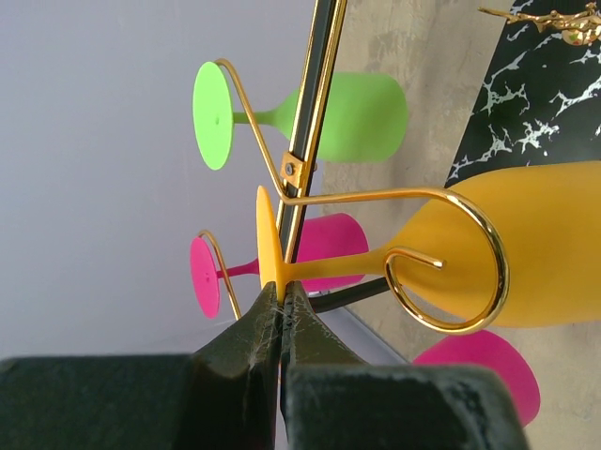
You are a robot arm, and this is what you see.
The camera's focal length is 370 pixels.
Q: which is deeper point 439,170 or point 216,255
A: point 439,170
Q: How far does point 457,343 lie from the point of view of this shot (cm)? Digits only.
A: 28.2
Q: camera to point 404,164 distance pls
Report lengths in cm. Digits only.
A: 50.1
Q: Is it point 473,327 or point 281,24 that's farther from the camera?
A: point 281,24
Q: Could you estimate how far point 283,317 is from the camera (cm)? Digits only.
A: 10.5
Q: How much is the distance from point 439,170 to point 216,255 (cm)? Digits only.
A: 29.7
